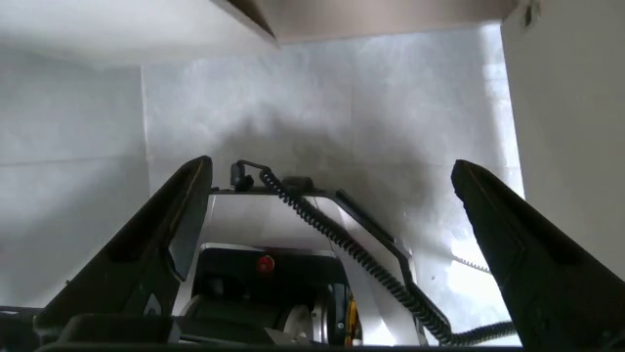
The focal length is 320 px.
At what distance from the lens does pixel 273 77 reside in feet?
2.46

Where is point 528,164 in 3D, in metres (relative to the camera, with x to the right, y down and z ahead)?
(0.343, -0.017, 0.494)

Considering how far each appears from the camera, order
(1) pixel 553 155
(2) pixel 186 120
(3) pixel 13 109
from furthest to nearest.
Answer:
(2) pixel 186 120 → (3) pixel 13 109 → (1) pixel 553 155

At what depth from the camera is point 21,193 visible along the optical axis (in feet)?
1.99

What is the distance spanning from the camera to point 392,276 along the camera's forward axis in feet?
1.64

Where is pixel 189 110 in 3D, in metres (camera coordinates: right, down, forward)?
(-0.315, -0.167, 0.823)

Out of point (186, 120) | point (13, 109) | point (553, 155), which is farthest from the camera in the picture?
point (186, 120)

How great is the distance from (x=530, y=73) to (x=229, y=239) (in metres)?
0.54

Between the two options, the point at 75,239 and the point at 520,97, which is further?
the point at 75,239

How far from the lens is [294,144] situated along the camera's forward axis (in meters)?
0.76

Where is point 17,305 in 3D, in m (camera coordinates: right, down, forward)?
(-0.563, 0.250, 0.601)

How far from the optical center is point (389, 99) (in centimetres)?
68.5

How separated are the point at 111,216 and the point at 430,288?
798 millimetres

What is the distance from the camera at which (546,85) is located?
40.6cm

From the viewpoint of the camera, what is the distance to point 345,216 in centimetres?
50.6

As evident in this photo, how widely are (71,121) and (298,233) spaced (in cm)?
57.1

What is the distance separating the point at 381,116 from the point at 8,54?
0.72 meters

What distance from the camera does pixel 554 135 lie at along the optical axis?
0.41 m

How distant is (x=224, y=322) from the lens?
427 mm

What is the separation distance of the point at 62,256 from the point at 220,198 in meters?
0.42

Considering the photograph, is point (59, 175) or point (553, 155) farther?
point (59, 175)

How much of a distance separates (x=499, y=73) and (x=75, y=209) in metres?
0.94

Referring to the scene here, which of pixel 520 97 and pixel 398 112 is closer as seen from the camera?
pixel 520 97
